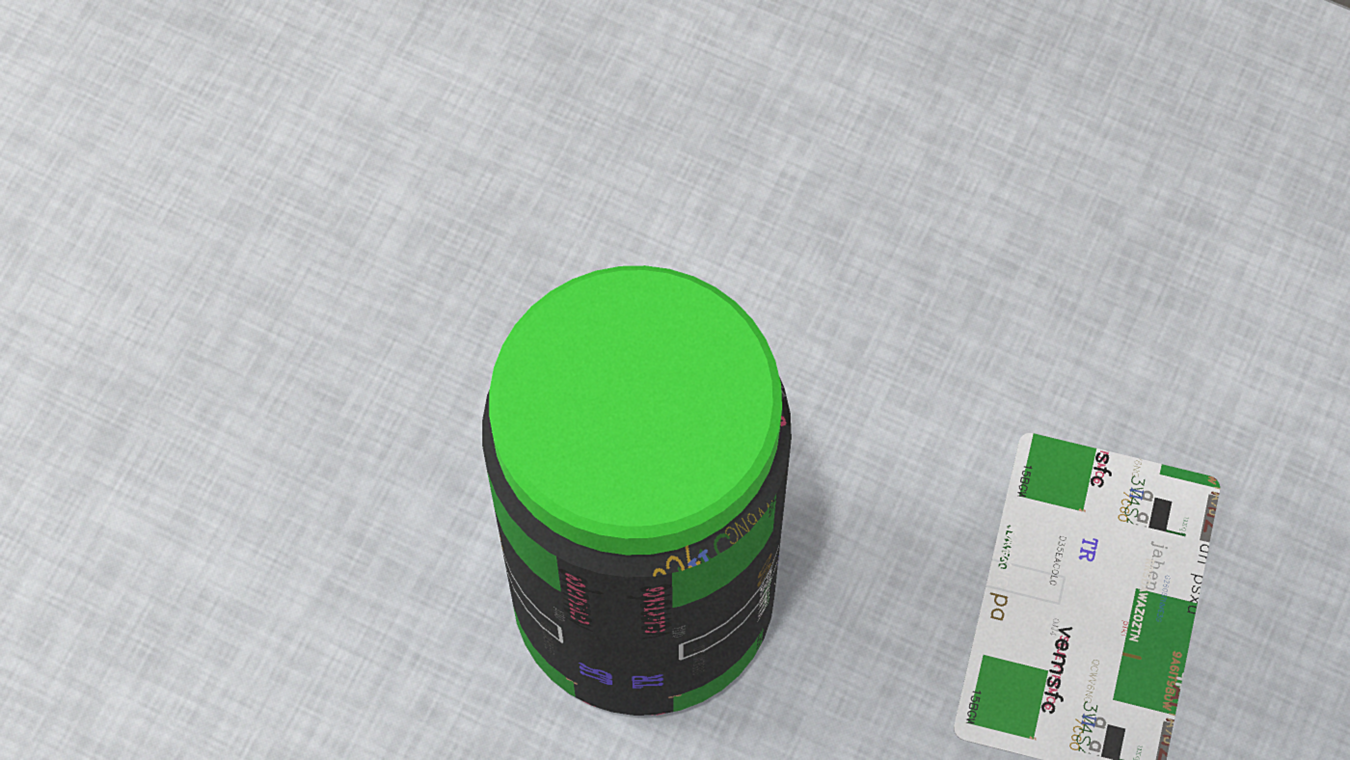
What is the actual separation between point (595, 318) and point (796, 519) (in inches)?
5.89

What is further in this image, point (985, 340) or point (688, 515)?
point (985, 340)

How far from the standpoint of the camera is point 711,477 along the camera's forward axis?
0.57 meters

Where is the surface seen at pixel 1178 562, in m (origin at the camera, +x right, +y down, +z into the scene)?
(0.131, 0.048, 0.712)

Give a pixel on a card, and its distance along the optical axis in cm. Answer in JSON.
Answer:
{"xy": [1088, 606], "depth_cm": 70.8}

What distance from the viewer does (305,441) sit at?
2.381 feet

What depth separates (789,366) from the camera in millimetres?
733

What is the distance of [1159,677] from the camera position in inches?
27.58

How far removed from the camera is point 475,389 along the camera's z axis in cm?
73.1

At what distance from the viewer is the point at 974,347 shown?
73.5 cm

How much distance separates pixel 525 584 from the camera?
63.2 cm

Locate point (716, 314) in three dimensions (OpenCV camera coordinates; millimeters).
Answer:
(9, -14, 585)

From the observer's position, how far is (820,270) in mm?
744

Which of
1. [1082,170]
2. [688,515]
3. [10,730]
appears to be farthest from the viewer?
[1082,170]

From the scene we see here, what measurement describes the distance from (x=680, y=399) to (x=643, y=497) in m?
0.02

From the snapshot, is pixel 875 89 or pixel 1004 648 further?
pixel 875 89

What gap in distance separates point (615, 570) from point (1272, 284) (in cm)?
24.5

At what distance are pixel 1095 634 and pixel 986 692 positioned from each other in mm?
33
